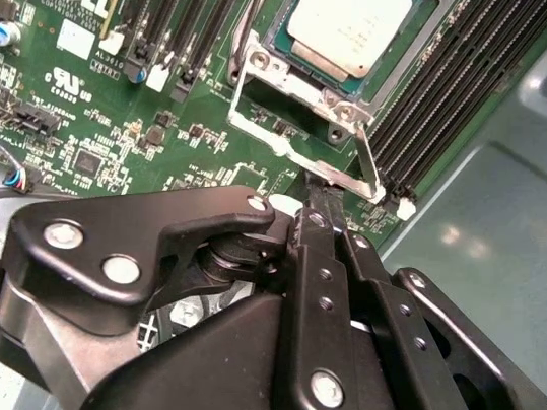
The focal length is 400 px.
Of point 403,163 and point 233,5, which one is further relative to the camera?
point 403,163

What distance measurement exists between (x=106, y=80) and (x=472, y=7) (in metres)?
0.166

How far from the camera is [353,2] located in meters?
0.166

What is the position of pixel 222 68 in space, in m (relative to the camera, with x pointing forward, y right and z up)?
(0.184, -0.023, 0.062)

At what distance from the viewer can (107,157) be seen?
201mm

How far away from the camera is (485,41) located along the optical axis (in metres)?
0.183

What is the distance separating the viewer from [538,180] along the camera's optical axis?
0.161 m

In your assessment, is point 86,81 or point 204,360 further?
point 86,81

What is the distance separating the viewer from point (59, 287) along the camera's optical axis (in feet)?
0.215

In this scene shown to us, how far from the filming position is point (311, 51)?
0.175 metres

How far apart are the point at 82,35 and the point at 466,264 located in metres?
0.195

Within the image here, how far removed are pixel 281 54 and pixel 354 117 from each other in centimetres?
4.5

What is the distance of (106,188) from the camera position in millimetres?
209

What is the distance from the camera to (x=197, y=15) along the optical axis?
0.560ft

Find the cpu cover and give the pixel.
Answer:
(276,138)

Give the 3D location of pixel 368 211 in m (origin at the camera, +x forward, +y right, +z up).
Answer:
(0.225, 0.054, -0.004)

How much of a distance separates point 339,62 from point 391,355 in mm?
134

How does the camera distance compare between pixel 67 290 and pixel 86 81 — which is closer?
pixel 67 290
